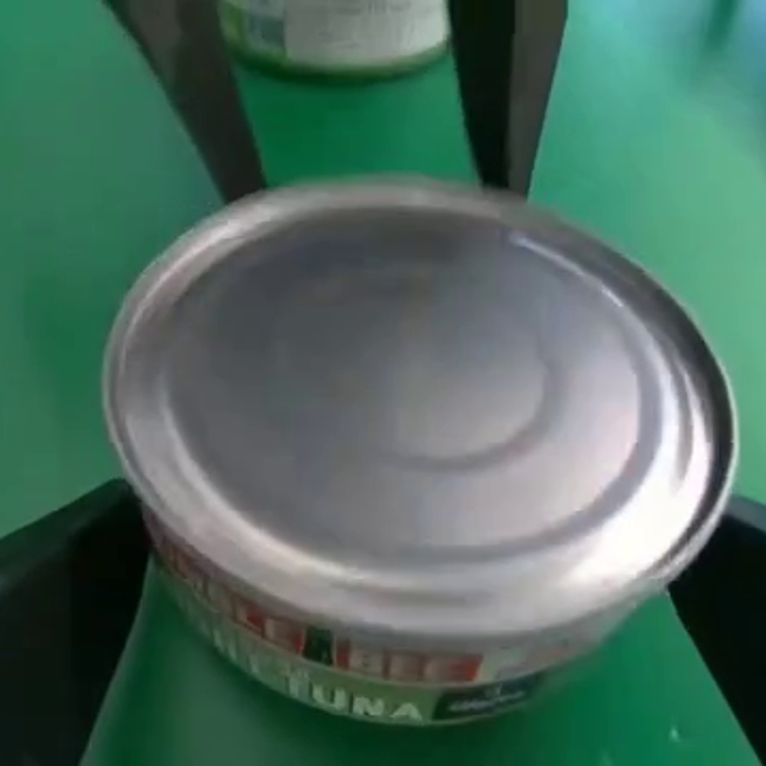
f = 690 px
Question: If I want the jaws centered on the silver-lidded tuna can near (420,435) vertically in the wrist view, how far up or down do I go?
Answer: Up: 20 millimetres

